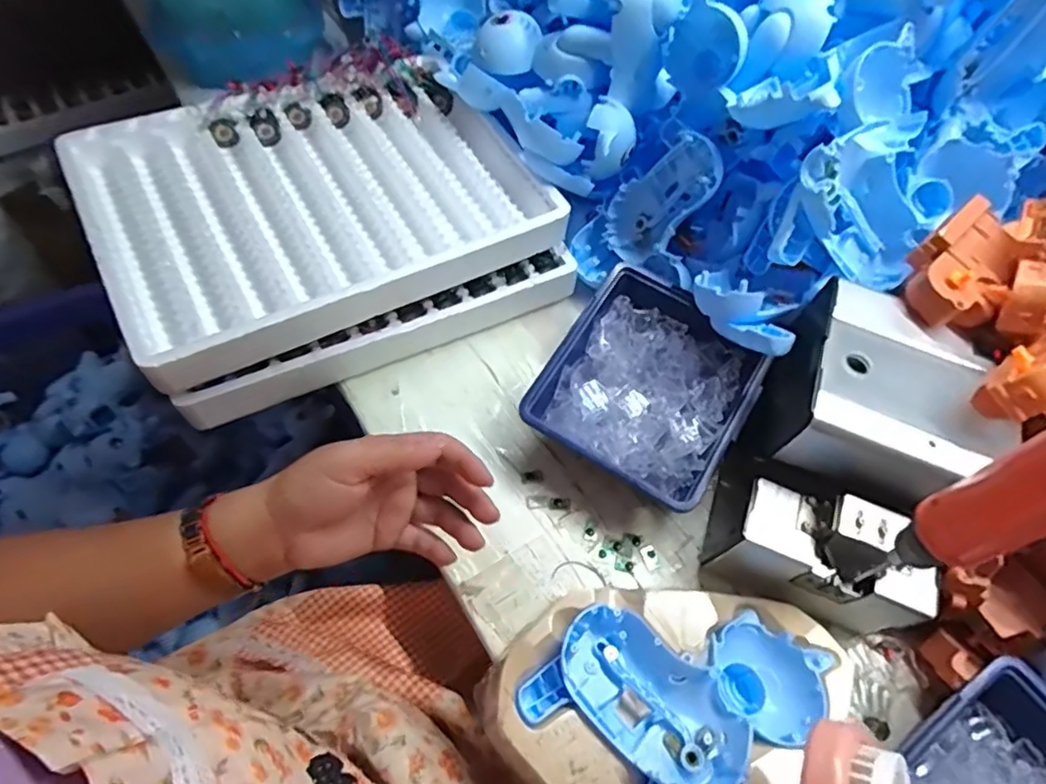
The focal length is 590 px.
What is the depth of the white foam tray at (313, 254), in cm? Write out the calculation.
Endpoints: (100, 279), (498, 130)
Physical span: about 35.6 cm
Span in the image = sqrt((498 - 100)^2 + (279 - 130)^2) = 425 px
Distance from the camera = focal length * physical span / span in the image = 590 * 35.6 / 425 = 49.4 cm
